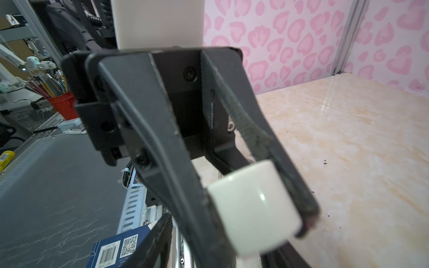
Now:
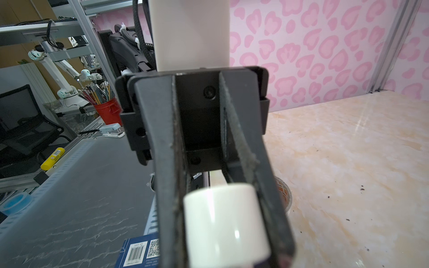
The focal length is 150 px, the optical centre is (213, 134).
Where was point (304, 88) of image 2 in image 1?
[275, 72]
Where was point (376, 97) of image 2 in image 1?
[337, 79]
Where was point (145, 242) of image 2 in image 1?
[118, 242]
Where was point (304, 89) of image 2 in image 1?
[275, 73]
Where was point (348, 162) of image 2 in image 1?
[314, 140]
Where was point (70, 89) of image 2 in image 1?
[15, 81]
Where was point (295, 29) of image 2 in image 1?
[264, 11]
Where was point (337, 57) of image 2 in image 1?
[304, 41]
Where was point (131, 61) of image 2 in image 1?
[79, 39]
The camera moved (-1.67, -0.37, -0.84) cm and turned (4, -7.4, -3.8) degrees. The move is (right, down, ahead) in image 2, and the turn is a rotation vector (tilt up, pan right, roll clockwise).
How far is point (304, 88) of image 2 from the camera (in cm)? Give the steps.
Match in image 1: (275, 72)
Lens distortion: small, but non-square pixels can throw off triangulation
Depth: about 63.5 cm
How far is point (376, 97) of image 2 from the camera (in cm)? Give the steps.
Match in image 1: (337, 79)
Lens distortion: small
With the camera's turn undone = (337, 79) rotated by (-4, 7.4, 3.8) degrees = (374, 94)
Disparity in y = 94 - 97 = -3 px, too small to triangulate
Depth: about 54.0 cm
